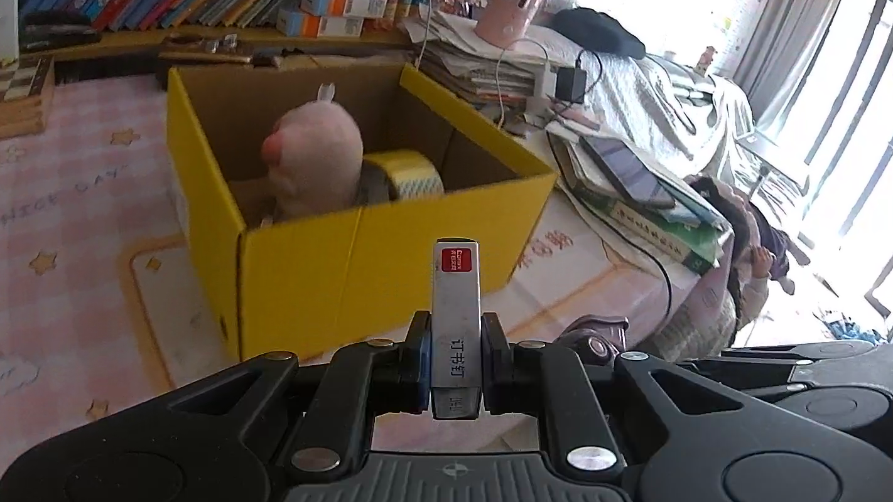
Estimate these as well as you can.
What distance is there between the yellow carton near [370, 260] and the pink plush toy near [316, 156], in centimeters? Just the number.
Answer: 10.2
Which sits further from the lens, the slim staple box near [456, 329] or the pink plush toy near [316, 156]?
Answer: pink plush toy
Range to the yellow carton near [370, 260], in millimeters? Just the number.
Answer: 265
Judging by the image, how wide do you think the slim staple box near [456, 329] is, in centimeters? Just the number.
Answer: 1.4
